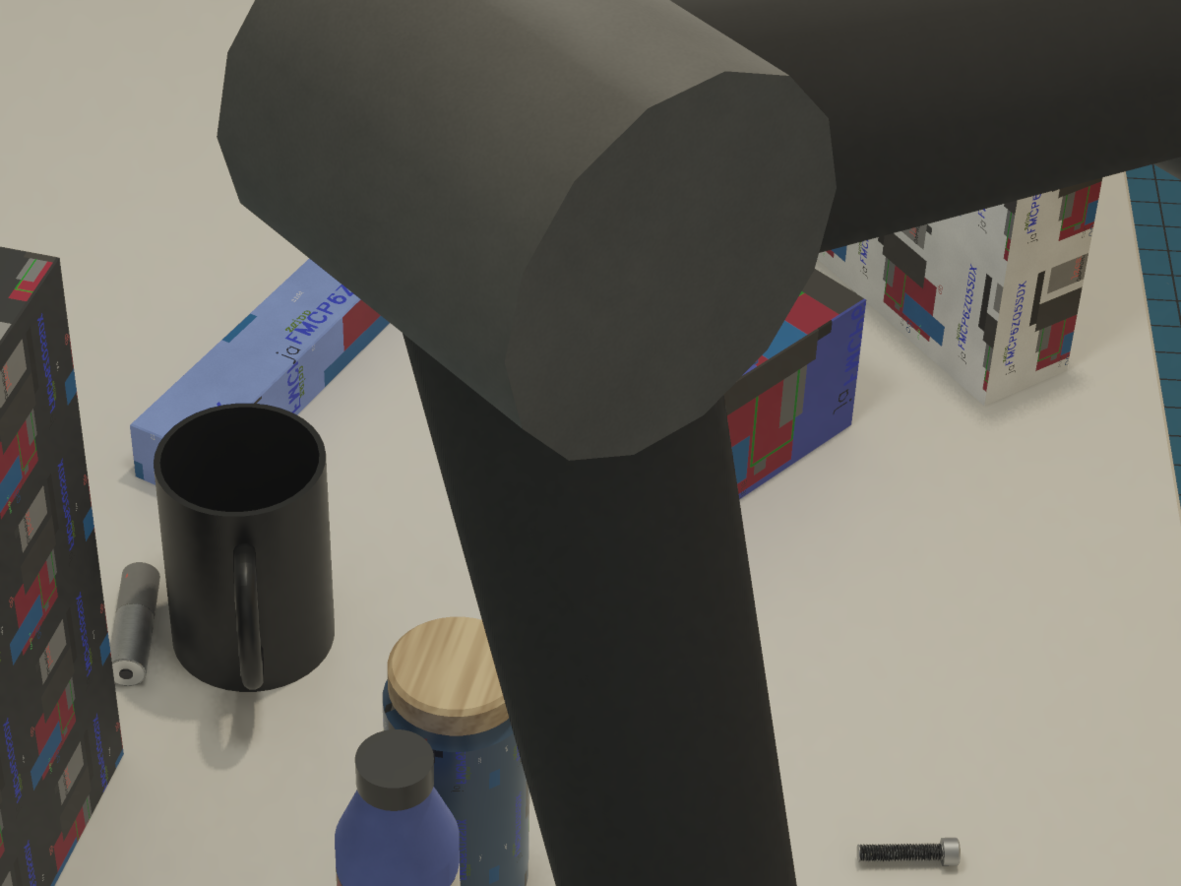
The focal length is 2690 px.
[request] Tell me the distance between the camera and the mug located at (249,561).
A: 46.4 in B: 80.3 in
[reply] A: 46.4 in
[request] Where along the depth axis is the battery located at (134,623), counting from the camera?
A: 31.0 in B: 49.5 in C: 79.0 in D: 19.4 in
[reply] B: 49.5 in
[request] From the camera's viewpoint, is the surface at (1058,0) closer in than the bolt located at (912,852)?
A: No B: Yes
[reply] B: Yes
[request] Distance of the battery located at (134,623) relative to the bottle located at (397,818)?
A: 5.0 in B: 10.9 in
[reply] B: 10.9 in
[request] depth from camera for the surface at (473,90)
A: 20.1 in B: 43.9 in
[reply] A: 20.1 in
[request] Camera-to-bottle located at (397,818) range?
A: 71.1 in B: 40.4 in
[reply] B: 40.4 in
